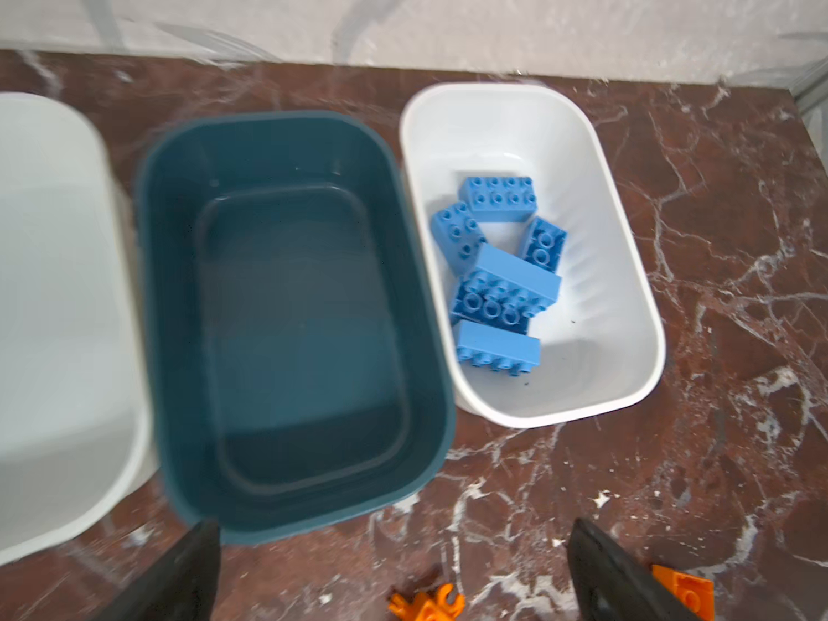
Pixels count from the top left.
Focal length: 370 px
**If the camera were rotated 180 degrees about its viewing axis, would the studs-up blue brick at pixel 500,198 appear to the right of the gripper?**
no

**To come at the studs-up blue brick at pixel 500,198 from its side facing away from the gripper, should you approach it from its right or left, in the camera's view?**
right

